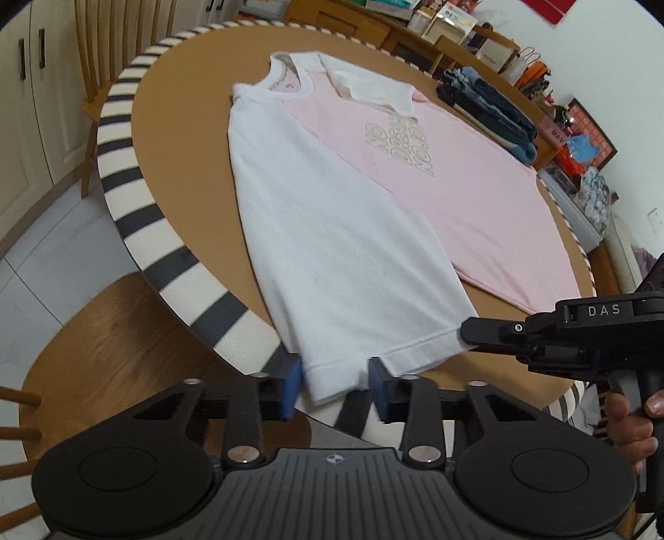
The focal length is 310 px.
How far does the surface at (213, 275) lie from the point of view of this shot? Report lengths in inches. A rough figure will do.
approximately 7 in
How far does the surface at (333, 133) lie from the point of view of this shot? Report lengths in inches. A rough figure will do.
approximately 11 in
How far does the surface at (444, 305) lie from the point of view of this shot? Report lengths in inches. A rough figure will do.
approximately 8 in
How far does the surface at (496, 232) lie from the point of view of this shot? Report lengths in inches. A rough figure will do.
approximately 13 in
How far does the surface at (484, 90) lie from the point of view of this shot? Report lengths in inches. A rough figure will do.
approximately 21 in
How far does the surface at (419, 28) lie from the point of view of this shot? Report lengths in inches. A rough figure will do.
approximately 31 in
